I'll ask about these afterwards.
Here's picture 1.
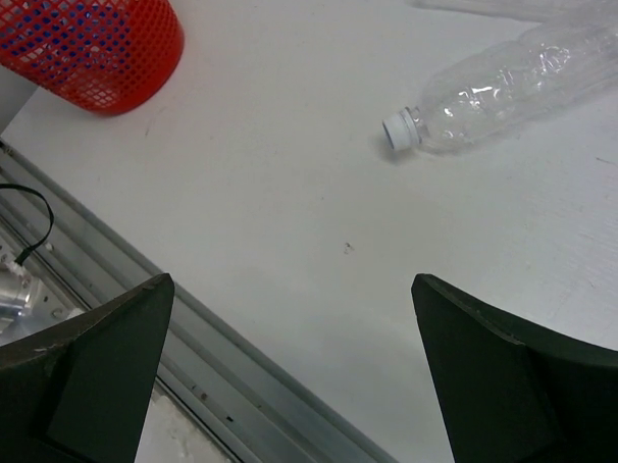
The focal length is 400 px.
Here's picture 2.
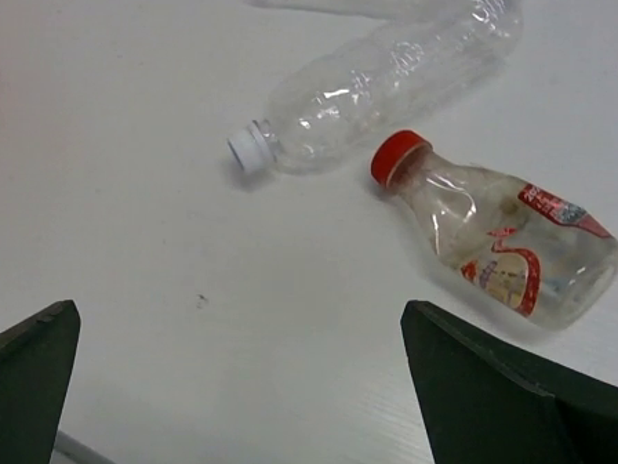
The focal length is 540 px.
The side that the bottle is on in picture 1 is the right.
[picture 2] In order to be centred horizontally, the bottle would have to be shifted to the left.
